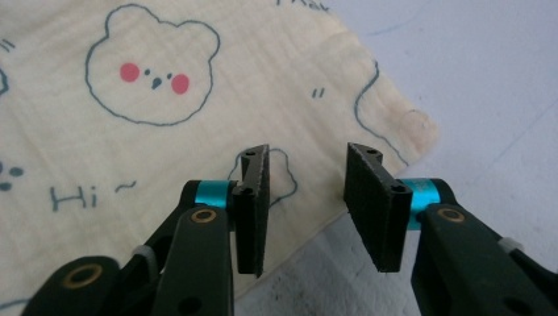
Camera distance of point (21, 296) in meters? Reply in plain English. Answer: The camera is separated from point (21, 296) by 0.092 m.
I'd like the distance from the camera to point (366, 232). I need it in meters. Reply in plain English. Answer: Relative to the camera, point (366, 232) sits at a depth of 0.078 m.
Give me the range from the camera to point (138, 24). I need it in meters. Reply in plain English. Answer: The camera sees point (138, 24) at a depth of 0.146 m.
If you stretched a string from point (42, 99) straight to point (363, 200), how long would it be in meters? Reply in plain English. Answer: The distance from point (42, 99) to point (363, 200) is 0.142 m.
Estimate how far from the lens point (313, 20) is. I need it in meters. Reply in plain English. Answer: Looking through the camera, point (313, 20) is about 0.134 m away.
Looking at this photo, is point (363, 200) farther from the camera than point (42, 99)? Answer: no
